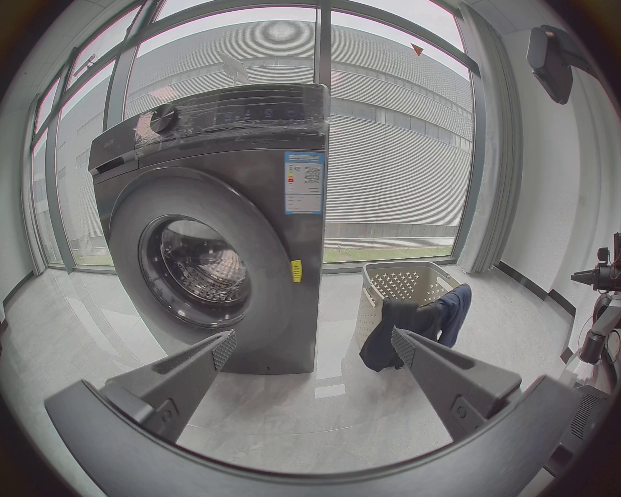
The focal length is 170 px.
1. Note to self: check how much farther pixel (431, 256) is from the camera than pixel (162, 264). [cm] Number only.
102.4
2. Note to self: check how much farther pixel (453, 270) is from the camera than pixel (287, 208). [cm] Number only.
97.2
3. Note to self: check how much farther pixel (448, 271) is from the camera than pixel (255, 123). [cm] Number only.
101.0
4. distance from camera to pixel (191, 316) in cm? Number only.
39.0
5. what is distance between pixel (191, 316) and pixel (453, 270)
[cm] Number only.
188.6
